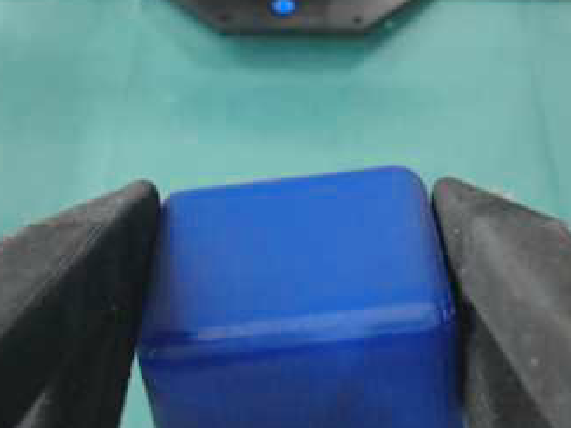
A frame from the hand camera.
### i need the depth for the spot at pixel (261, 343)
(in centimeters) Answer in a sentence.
From the viewpoint of this photo, the spot at pixel (261, 343) is 13.2 centimeters away.

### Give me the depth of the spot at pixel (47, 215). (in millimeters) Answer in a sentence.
Seen from the camera, the spot at pixel (47, 215) lies at a depth of 559 millimeters.

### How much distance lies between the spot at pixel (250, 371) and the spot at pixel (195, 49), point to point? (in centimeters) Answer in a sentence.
The estimated distance from the spot at pixel (195, 49) to the spot at pixel (250, 371) is 51.8 centimeters.

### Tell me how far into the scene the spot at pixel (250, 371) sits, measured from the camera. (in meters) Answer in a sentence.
Measured from the camera, the spot at pixel (250, 371) is 0.133 meters away.

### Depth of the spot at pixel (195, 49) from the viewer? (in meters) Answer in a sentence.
The distance between the lens and the spot at pixel (195, 49) is 0.636 meters.

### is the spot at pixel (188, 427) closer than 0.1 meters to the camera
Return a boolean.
False

